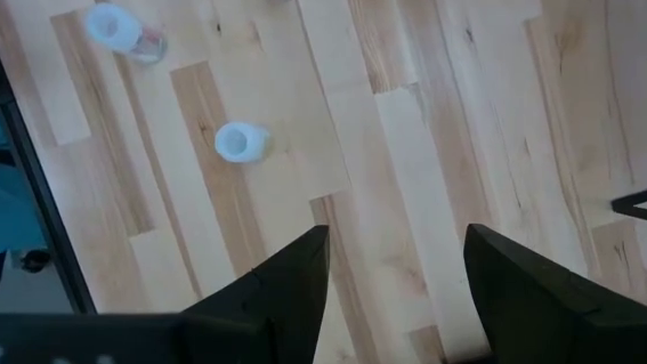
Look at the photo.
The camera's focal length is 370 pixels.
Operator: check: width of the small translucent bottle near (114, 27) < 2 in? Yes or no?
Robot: Yes.
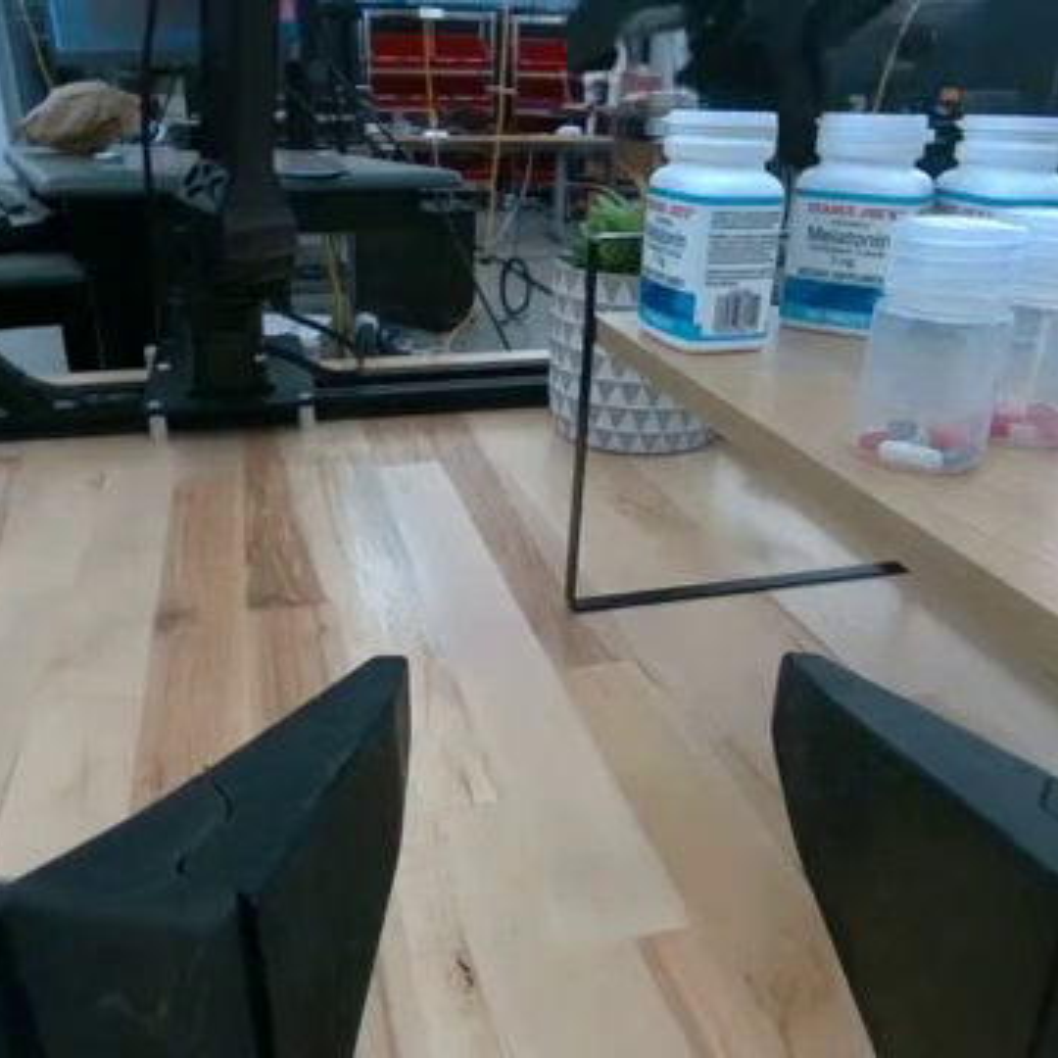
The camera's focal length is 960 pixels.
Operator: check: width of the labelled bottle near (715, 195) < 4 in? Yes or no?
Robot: Yes.
